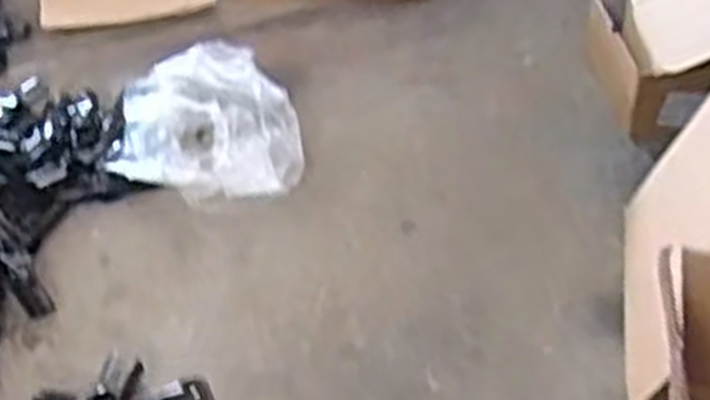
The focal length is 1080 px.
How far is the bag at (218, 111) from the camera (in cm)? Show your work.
Edge pixels: (106, 163), (305, 162)
Real size: about 24.8 cm
Apparent size = sqrt((305 - 106)^2 + (163 - 162)^2) = 199 px
Depth = focal length * real size / apparent size = 1080 * 24.8 / 199 = 134.6 cm
